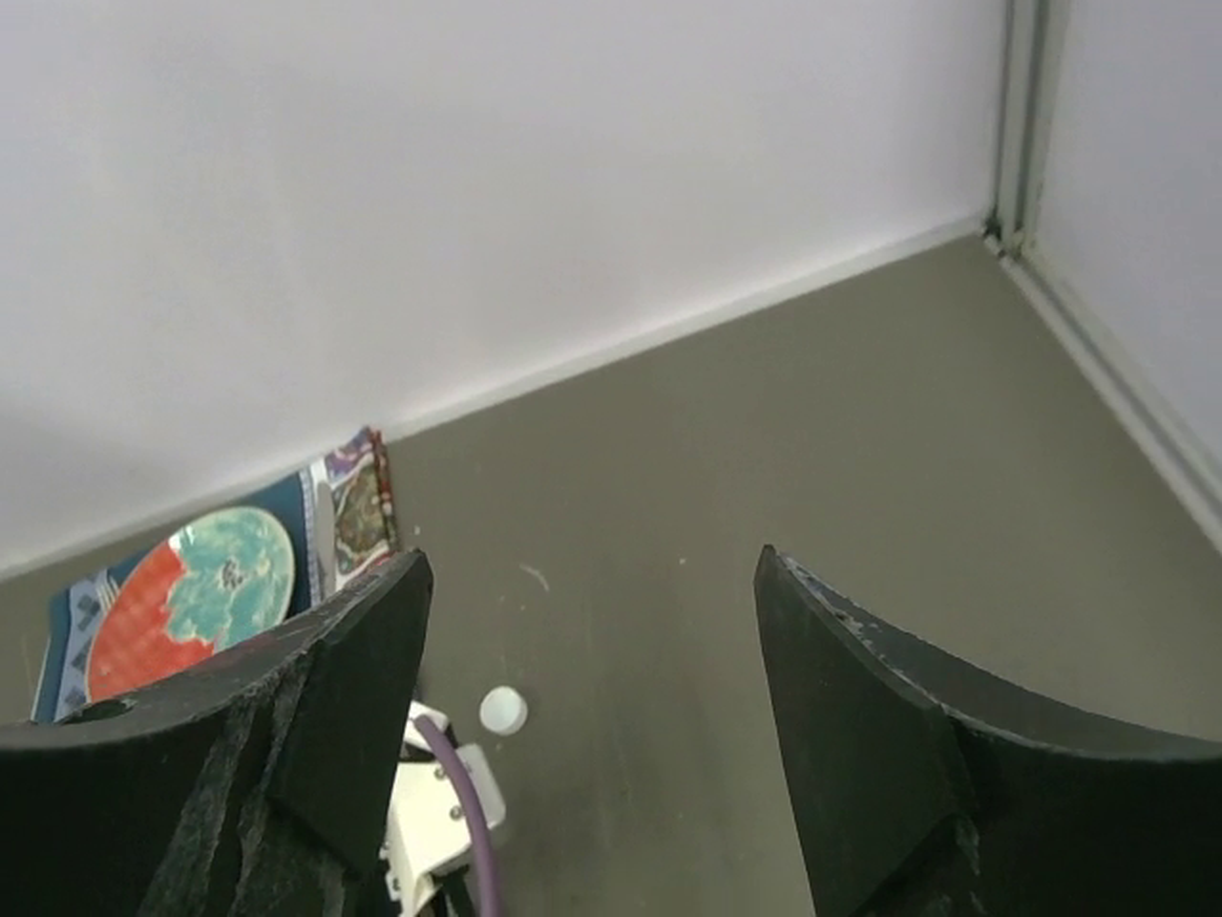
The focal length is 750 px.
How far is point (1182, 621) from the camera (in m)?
0.429
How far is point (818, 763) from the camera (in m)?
0.106
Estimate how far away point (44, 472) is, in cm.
76.7
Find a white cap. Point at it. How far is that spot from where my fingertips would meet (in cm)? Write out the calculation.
Where the fingertips would meet: at (592, 566), depth: about 14.9 cm
White cap: at (503, 711), depth: about 53.0 cm
Ahead = object depth - fingertip depth = 53.0 - 14.9 = 38.1 cm
Right of the fingertips: about -7.3 cm
Down from the fingertips: about 15.5 cm
Distance = sqrt(ahead^2 + right^2 + down^2) = sqrt(38.1^2 + (-7.3)^2 + 15.5^2) = 41.8 cm
